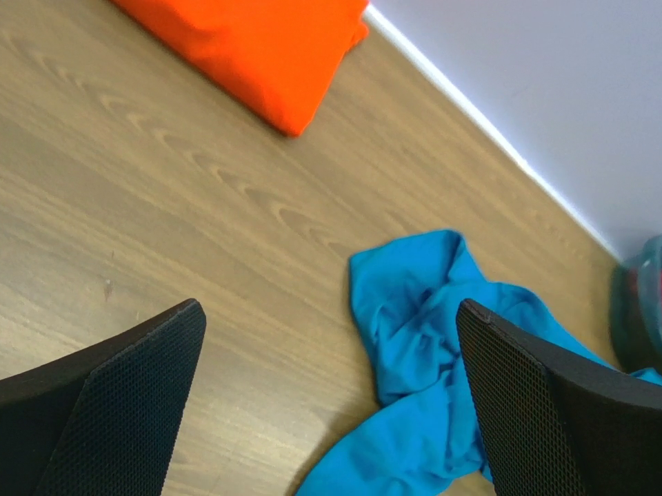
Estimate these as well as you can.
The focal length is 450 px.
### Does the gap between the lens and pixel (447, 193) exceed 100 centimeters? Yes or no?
no

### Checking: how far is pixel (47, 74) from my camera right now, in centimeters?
33.3 centimeters

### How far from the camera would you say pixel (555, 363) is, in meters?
0.088 meters

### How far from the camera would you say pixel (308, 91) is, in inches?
16.7 inches

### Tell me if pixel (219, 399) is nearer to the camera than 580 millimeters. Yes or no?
yes

